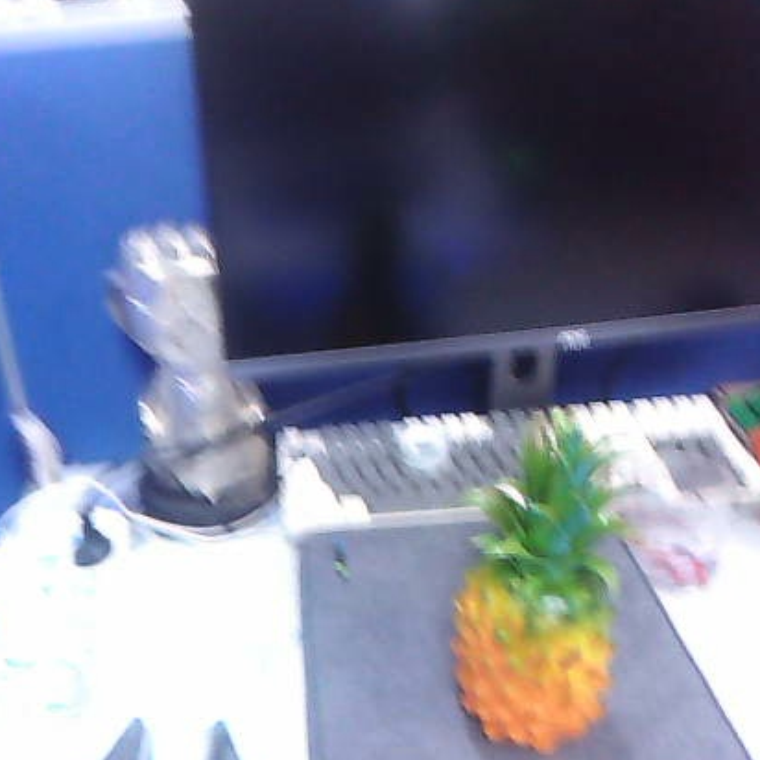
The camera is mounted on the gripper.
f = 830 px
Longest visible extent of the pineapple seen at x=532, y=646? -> About 20.6 centimeters.
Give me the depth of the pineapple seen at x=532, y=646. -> About 50.0 centimeters.
